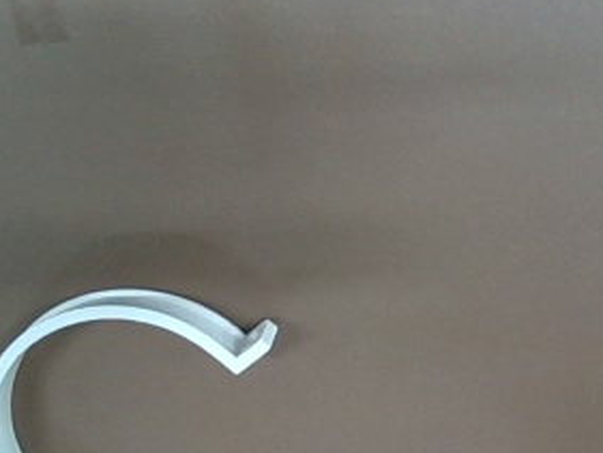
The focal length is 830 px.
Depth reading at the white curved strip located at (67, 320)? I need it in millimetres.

Around 438mm.

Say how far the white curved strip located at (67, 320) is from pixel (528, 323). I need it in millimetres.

Around 241mm.

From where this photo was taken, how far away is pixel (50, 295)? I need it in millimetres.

Around 453mm.

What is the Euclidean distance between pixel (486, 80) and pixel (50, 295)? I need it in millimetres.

Around 252mm.

